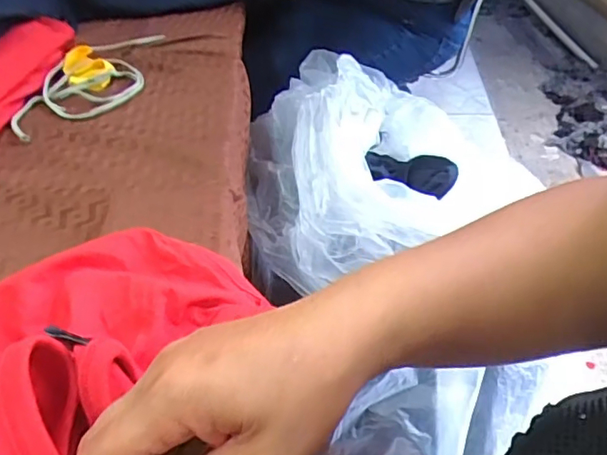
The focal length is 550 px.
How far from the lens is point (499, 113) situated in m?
1.85

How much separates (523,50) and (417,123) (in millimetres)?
1273

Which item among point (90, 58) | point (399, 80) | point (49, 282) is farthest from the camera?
point (399, 80)

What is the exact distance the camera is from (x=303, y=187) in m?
0.61

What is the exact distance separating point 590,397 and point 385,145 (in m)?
0.64

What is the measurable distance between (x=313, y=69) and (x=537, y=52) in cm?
169.6

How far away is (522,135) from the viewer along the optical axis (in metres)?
1.75

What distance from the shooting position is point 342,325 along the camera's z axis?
0.728 ft

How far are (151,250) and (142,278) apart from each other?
34mm

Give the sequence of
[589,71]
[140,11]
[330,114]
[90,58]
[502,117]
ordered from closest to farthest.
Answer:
[330,114]
[90,58]
[140,11]
[502,117]
[589,71]

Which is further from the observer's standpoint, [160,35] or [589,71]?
[589,71]

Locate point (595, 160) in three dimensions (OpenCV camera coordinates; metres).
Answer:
(0.869, -0.198, 1.610)

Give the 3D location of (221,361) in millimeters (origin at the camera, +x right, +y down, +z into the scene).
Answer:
(-31, 50, 206)

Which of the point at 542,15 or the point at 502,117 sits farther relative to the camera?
the point at 542,15

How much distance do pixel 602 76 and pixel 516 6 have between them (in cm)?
75.5

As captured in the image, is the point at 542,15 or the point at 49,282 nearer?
the point at 49,282

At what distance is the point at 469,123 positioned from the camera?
175.9cm

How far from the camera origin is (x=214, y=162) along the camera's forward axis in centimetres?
53.0

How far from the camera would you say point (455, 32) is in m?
1.08

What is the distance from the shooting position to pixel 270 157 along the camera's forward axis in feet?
2.50

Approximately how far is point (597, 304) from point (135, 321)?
0.26 m

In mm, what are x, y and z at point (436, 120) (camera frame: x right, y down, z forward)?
(325, -260, 1333)

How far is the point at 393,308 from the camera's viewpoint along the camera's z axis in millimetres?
229
